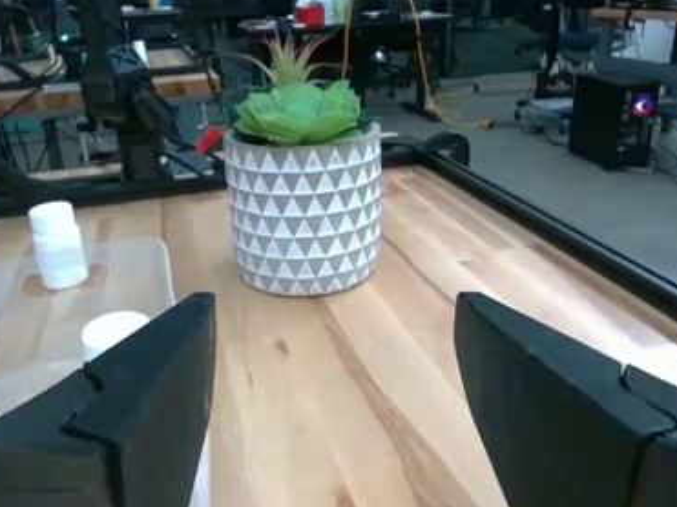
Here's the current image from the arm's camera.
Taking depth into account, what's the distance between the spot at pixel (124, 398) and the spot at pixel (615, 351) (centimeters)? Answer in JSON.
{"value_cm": 40.9}
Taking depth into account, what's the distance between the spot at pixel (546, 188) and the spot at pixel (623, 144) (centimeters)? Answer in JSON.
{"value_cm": 50.5}
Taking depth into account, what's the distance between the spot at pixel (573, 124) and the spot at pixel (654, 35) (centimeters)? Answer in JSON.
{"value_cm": 73.3}
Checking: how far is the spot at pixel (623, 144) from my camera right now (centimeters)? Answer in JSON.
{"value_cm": 323.0}
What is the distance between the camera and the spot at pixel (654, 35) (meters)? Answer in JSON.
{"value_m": 3.555}
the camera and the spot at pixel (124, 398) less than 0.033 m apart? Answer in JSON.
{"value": false}
